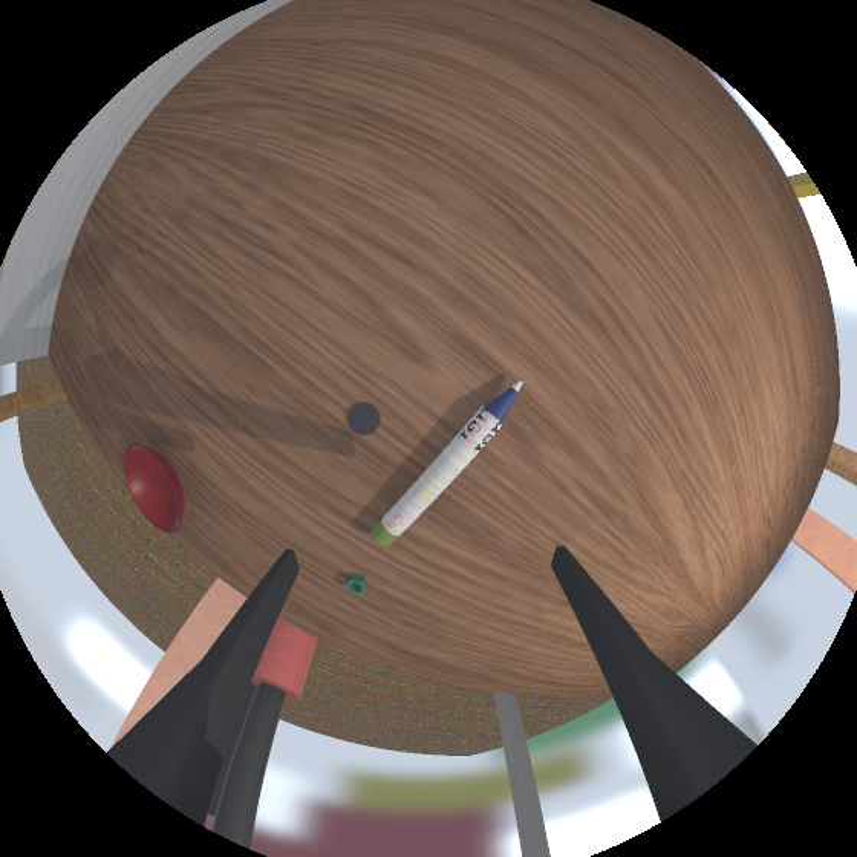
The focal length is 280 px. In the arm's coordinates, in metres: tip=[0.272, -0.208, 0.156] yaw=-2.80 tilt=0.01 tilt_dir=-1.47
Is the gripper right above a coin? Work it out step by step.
Coin: at (363, 418)
Spot straight below the gripper: (424, 491)
Offset right in the picture ≈ -0.034 m
Offset up in the picture ≈ 0.041 m
Picture right, in the arm's axes = (cos(yaw), sin(yaw)) = (cos(-2.80), sin(-2.80)) = (-0.942, -0.335)
Picture up, in the arm's axes = (-sin(yaw), cos(yaw)) = (0.335, -0.942)
Move = offset right × picture right + offset up × picture up = -0.034 × (-0.942, -0.335) + 0.041 × (0.335, -0.942) = (0.046, -0.027) m
Goal = tip + move = (0.272, -0.208) + (0.046, -0.027) = (0.318, -0.235) m
Distance to move = √(0.046² + (-0.027)²) = 0.053 m
Lined up (within 0.02 m)? 0.053 ≥ 0.02, so no
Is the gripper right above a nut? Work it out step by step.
Nut: at (354, 586)
Spot straight below the gripper: (424, 491)
Offset right in the picture ≈ -0.058 m
Offset up in the picture ≈ -0.097 m
Picture right, in the arm's axes = (cos(yaw), sin(yaw)) = (cos(-2.80), sin(-2.80)) = (-0.942, -0.335)
Picture up, in the arm's axes = (-sin(yaw), cos(yaw)) = (0.335, -0.942)
Move = offset right × picture right + offset up × picture up = -0.058 × (-0.942, -0.335) + (-0.097) × (0.335, -0.942) = (0.022, 0.111) m
Goal = tip + move = (0.272, -0.208) + (0.022, 0.111) = (0.294, -0.097) m
Distance to move = √(0.022² + 0.111²) = 0.113 m
Lined up (within 0.02 m)? 0.113 ≥ 0.02, so no
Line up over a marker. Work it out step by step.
Marker: at (444, 467)
Spot straight below the gripper: (424, 491)
Offset right in the picture ≈ 0.013 m
Offset up in the picture ≈ 0.015 m
Picture right, in the arm's axes = (cos(yaw), sin(yaw)) = (cos(-2.80), sin(-2.80)) = (-0.942, -0.335)
Picture up, in the arm's axes = (-sin(yaw), cos(yaw)) = (0.335, -0.942)
Move = offset right × picture right + offset up × picture up = 0.013 × (-0.942, -0.335) + 0.015 × (0.335, -0.942) = (-0.007, -0.018) m
Goal = tip + move = (0.272, -0.208) + (-0.007, -0.018) = (0.265, -0.226) m
Distance to move = √((-0.007)² + (-0.018)²) = 0.019 m
Lined up already (within 0.02 m)? 0.019 < 0.02, so yes
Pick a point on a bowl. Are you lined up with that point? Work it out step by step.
Bowl: at (155, 485)
Spot straight below the gripper: (424, 491)
Offset right in the picture ≈ -0.252 m
Offset up in the picture ≈ -0.017 m, ignoring height (the point only appears above the landing spot because of the viewpoint)
Picture right, in the arm's axes = (cos(yaw), sin(yaw)) = (cos(-2.80), sin(-2.80)) = (-0.942, -0.335)
Picture up, in the arm's axes = (-sin(yaw), cos(yaw)) = (0.335, -0.942)
Move = offset right × picture right + offset up × picture up = -0.252 × (-0.942, -0.335) + (-0.017) × (0.335, -0.942) = (0.232, 0.100) m
Goal = tip + move = (0.272, -0.208) + (0.232, 0.100) = (0.504, -0.108) m
Distance to move = √(0.232² + 0.100²) = 0.253 m
Lined up (within 0.02 m)? 0.253 ≥ 0.02, so no
